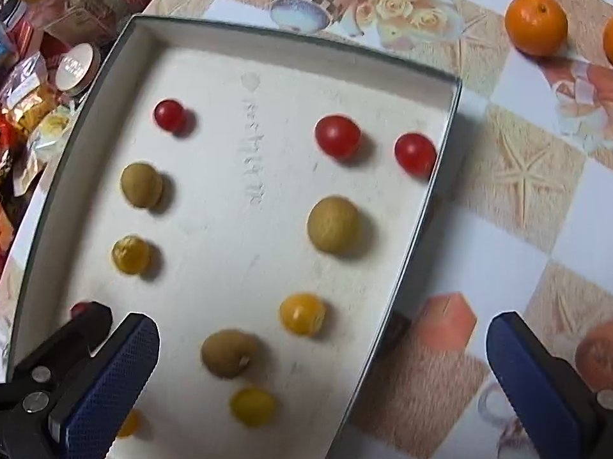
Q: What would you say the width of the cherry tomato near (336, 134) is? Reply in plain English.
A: The estimated width of the cherry tomato near (336, 134) is 0.9 in.
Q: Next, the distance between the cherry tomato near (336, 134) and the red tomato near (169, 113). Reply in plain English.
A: The distance separating the cherry tomato near (336, 134) and the red tomato near (169, 113) is roughly 4.0 in.
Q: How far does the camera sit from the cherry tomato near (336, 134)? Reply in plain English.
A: The cherry tomato near (336, 134) has a depth from the camera of 7.5 in.
